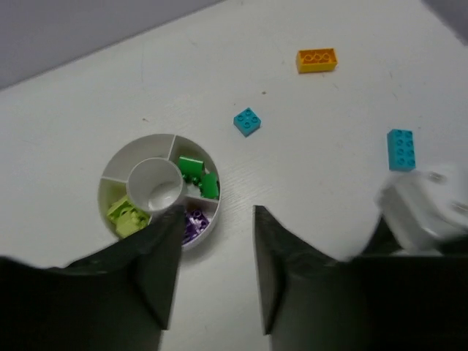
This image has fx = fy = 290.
With the orange lego seen at (314, 60) and the bright green lego seen at (208, 186) compared, the object at the smaller distance from the fingertips is the bright green lego.
In the image, the orange lego seen at (314, 60) is, relative to the round white divided dish seen at (142, 171), on the right.
the orange lego seen at (314, 60) is the destination; in depth from the camera, the round white divided dish seen at (142, 171) goes farther
